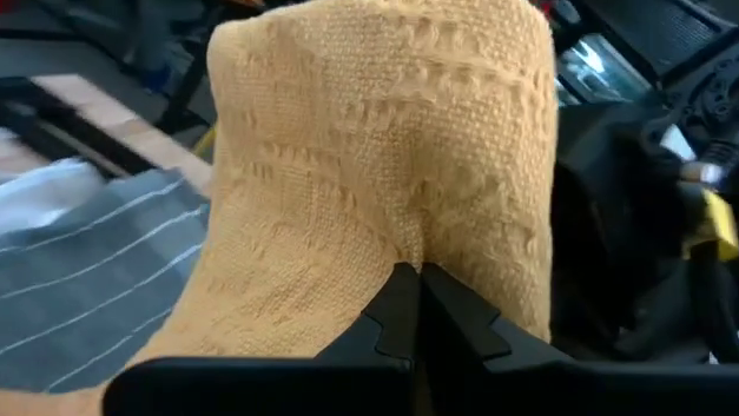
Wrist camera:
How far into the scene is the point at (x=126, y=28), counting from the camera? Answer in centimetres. 216.3 cm.
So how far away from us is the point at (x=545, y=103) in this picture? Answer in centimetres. Estimated at 9.6 cm.
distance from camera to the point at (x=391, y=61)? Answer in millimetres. About 102 mm.
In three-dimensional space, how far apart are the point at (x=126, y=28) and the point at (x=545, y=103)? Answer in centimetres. They're about 269.3 cm apart.
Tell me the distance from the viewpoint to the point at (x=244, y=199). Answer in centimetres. That's 13.0 cm.
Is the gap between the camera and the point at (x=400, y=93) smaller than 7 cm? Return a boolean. false
